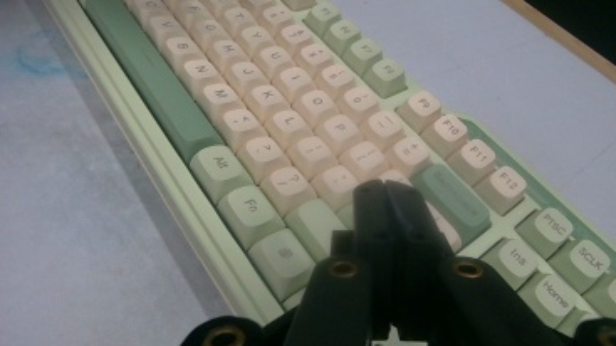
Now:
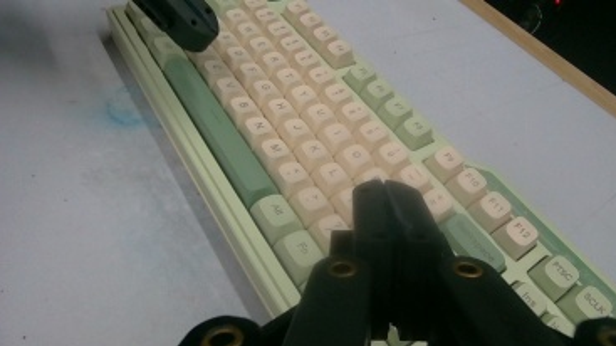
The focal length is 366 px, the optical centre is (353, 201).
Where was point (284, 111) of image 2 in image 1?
[232, 54]
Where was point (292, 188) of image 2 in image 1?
[240, 138]
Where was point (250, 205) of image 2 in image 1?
[189, 159]
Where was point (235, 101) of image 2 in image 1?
[173, 42]
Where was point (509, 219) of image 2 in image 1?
[493, 169]
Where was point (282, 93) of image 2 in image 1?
[231, 35]
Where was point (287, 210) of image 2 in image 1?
[233, 163]
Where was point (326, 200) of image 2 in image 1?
[281, 152]
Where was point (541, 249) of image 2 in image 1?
[529, 202]
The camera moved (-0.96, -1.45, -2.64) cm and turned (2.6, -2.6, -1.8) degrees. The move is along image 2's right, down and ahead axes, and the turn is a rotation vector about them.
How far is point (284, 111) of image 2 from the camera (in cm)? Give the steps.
In image 1: (232, 54)
Lens distortion: small
Without the rotation = (232, 54) rotated by (-2.6, 2.6, 1.8) degrees = (256, 71)
Parallax in y = 71 - 111 = -40 px
Pixels from centre = 71 - 201 = -130 px
Depth = (focal length * move down - pixels from centre * move ahead) / parallax = (366 * (-1.45) - (-130) * (-2.64)) / (-40) = (-530.7 - 343.2) / (-40) = -873.9 / (-40) = 21.8 cm
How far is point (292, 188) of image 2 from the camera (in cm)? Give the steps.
In image 1: (240, 138)
Lens distortion: small
Without the rotation = (240, 138) rotated by (-2.6, 2.6, 1.8) degrees = (260, 152)
Parallax in y = 152 - 188 = -36 px
Pixels from centre = 152 - 201 = -49 px
Depth = (focal length * move down - pixels from centre * move ahead) / parallax = (366 * (-1.45) - (-49) * (-2.64)) / (-36) = (-530.7 - 129.36) / (-36) = -660.06 / (-36) = 18.3 cm
